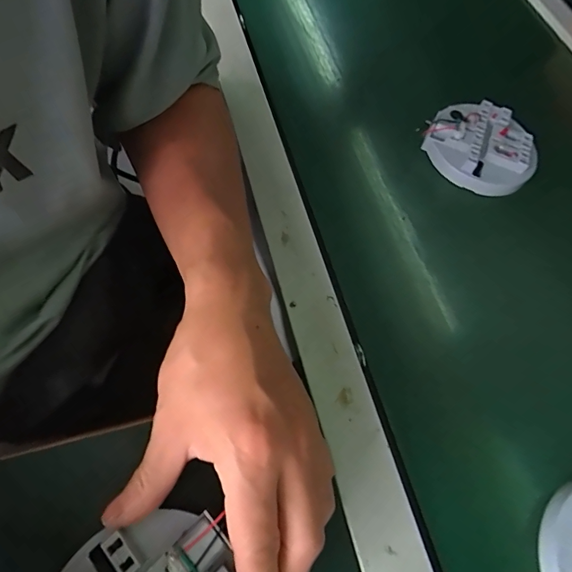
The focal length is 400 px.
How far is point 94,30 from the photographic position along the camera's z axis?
0.21 metres

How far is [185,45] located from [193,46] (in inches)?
0.48

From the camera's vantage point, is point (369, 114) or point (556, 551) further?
point (369, 114)

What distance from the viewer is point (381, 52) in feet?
3.07

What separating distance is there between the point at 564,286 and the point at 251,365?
618 millimetres

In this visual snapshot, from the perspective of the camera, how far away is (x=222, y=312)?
22.1 cm

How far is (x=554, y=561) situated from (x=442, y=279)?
65.3cm

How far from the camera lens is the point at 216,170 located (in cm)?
28.6

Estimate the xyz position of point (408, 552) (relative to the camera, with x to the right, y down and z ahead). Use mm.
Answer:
(69, 151, 228)

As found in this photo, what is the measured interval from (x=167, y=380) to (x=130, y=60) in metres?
0.19

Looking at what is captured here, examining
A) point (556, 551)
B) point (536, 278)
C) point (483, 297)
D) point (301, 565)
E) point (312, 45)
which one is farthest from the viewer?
point (312, 45)

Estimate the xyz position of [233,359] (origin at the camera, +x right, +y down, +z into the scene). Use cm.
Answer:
(-2.7, 3.8, 20.7)

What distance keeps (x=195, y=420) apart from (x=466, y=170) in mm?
312

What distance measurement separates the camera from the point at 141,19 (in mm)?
219

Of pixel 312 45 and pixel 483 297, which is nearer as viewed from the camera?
pixel 483 297

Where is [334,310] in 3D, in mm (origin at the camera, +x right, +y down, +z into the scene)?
(35, 18, 296)

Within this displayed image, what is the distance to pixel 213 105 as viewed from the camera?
319mm

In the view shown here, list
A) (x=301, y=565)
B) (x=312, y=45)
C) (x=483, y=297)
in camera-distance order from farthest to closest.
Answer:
(x=312, y=45) → (x=483, y=297) → (x=301, y=565)

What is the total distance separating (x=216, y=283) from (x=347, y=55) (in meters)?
1.07

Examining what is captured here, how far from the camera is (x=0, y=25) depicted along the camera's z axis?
0.526ft

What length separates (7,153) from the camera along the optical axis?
19.5cm

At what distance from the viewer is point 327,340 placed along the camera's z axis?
28.4cm

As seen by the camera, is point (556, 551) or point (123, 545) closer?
point (123, 545)
